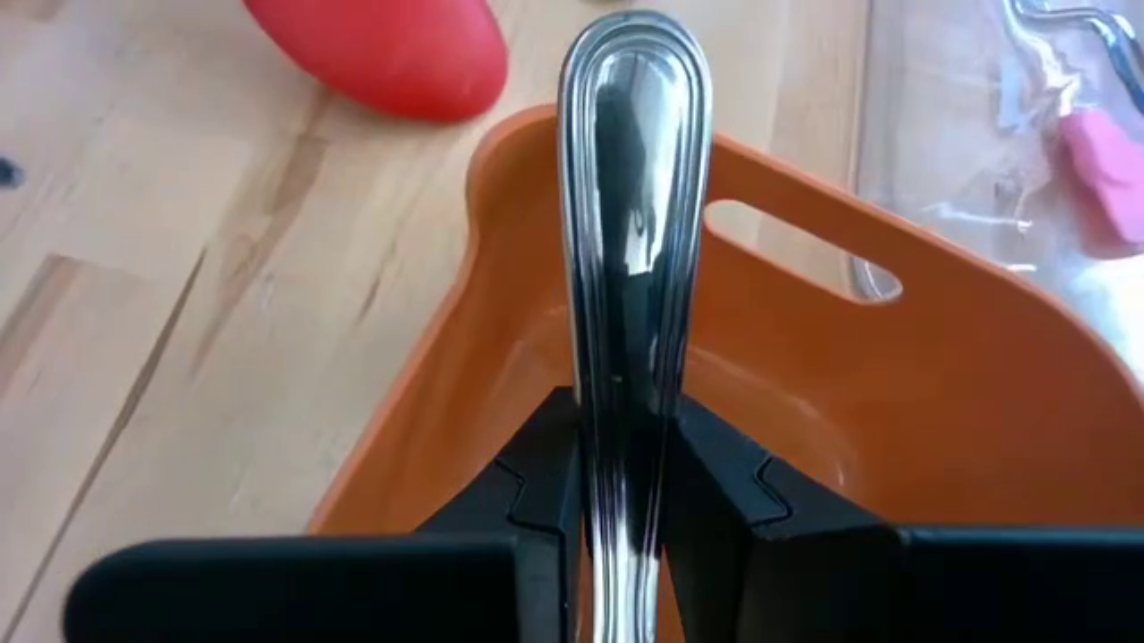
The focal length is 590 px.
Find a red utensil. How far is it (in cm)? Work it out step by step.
Position in the image: (412, 54)
Opposite edges: (295, 60), (506, 60)
Size in pixels = 506 - 295 = 211 px
Actual size ≈ 7.2 cm
Depth = focal length × actual size / size in pixels = 590 × 7.2 / 211 = 20.1 cm
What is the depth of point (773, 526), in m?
0.06
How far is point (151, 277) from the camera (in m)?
0.18
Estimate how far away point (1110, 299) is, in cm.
21.3
